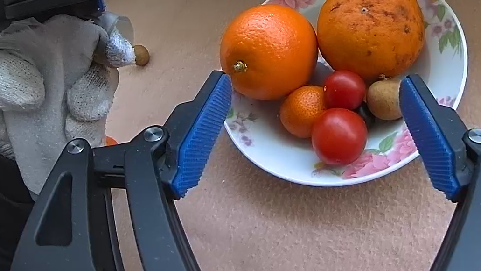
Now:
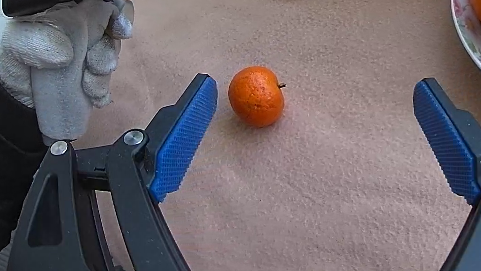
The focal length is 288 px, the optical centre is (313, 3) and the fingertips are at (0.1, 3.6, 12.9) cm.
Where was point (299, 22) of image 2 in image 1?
[140, 94]
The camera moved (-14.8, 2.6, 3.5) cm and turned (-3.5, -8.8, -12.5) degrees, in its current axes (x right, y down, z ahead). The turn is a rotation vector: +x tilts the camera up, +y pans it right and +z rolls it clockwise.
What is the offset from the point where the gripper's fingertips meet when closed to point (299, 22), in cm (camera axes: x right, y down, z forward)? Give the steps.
Same point in image 1: (140, 94)
Lens distortion: too large to triangulate
Depth ≈ 25.8 cm
Right of the camera = (x - centre x) · depth / focal length = (299 - 313) · 25.8 / 288 = -1.3 cm
Down from the camera = (y - centre y) · depth / focal length = (22 - 3) · 25.8 / 288 = 1.7 cm
From the fingertips = (right, down, depth) - fingertips = (-1.3, 1.7, 25.8) - (0.1, 3.6, 12.9) = (-1.4, -1.9, 12.9) cm
Between the fingers? no
